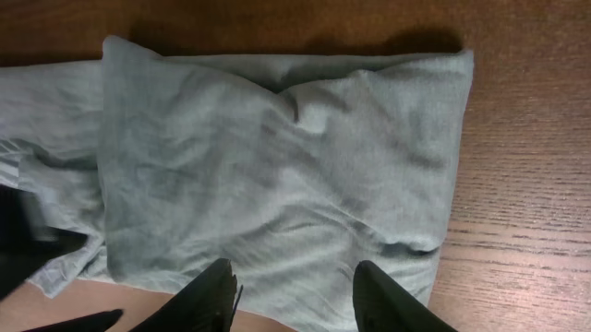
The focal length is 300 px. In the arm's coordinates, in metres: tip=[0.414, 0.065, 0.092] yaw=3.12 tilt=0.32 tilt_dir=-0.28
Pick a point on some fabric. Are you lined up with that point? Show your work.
Fabric: at (278, 156)
Going straight down, the gripper lands at: (336, 183)
Gap right in the image ≈ -0.035 m
Gap up in the image ≈ 0.011 m
Image right, in the arm's axes = (cos(yaw), sin(yaw)) = (cos(3.12), sin(3.12)) = (-1.000, 0.022)
Image up, in the arm's axes = (-sin(yaw), cos(yaw)) = (-0.022, -1.000)
Move = gap right × image right + gap up × image up = -0.035 × (-1.000, 0.022) + 0.011 × (-0.022, -1.000) = (0.035, -0.012) m
Target = tip + move = (0.414, 0.065) + (0.035, -0.012) = (0.449, 0.053) m
Distance to move = √(0.035² + (-0.012)²) = 0.037 m
Lined up (within 0.02 m)? 0.037 ≥ 0.02, so no
